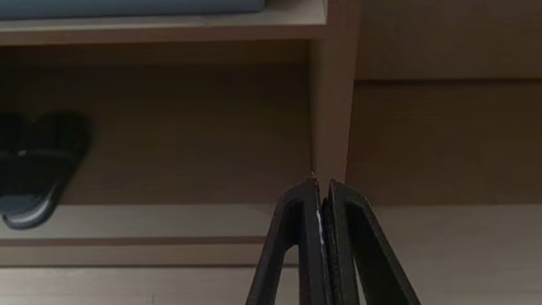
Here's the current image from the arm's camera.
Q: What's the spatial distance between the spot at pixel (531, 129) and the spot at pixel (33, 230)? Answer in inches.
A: 38.2
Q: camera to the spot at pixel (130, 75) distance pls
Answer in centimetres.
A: 123.9
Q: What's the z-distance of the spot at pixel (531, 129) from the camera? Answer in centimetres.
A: 117.4
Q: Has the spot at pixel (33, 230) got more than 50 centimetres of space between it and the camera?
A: yep
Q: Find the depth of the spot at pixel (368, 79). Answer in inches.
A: 51.5
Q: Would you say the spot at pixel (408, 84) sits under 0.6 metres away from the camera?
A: nope
